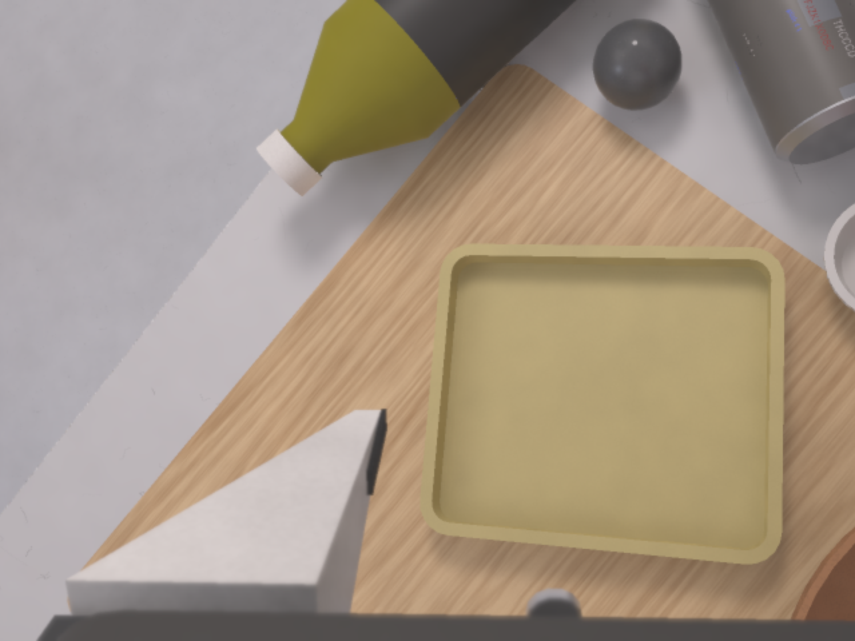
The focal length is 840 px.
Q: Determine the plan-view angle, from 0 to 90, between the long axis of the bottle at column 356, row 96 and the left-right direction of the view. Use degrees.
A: 40°
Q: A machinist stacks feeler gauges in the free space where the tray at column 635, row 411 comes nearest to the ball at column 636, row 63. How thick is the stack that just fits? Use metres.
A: 0.064 metres
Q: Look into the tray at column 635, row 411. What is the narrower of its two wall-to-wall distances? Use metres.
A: 0.119 metres
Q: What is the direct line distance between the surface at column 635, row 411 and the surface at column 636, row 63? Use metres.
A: 0.150 metres
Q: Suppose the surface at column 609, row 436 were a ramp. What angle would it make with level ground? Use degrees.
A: 0°
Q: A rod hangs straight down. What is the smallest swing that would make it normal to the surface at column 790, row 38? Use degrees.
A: 23°
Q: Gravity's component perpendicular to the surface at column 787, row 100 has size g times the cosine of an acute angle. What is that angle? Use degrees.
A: 47°
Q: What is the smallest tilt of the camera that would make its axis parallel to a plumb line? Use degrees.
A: 20°
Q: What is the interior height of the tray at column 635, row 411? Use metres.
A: 0.013 metres
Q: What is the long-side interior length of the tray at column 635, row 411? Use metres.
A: 0.138 metres
